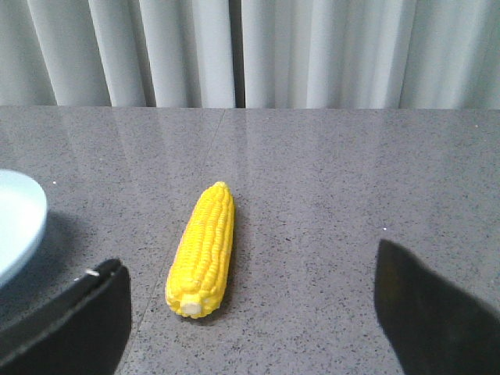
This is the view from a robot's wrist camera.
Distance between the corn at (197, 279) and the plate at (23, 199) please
24.3 centimetres.
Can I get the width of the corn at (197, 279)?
4.6 centimetres.
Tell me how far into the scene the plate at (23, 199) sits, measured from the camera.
42.3 centimetres.
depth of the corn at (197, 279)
30.5 centimetres.
